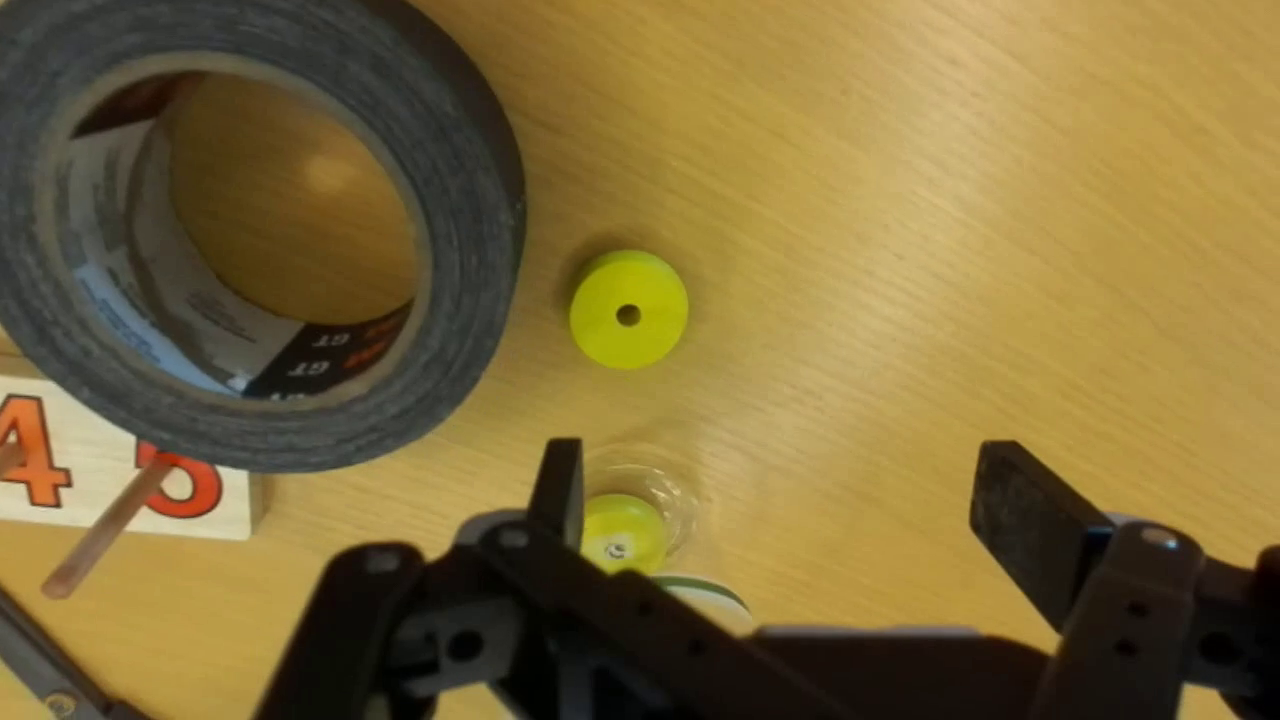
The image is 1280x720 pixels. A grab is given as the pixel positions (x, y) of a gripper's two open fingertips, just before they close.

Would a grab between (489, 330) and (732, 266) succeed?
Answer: No

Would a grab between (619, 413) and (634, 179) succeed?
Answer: Yes

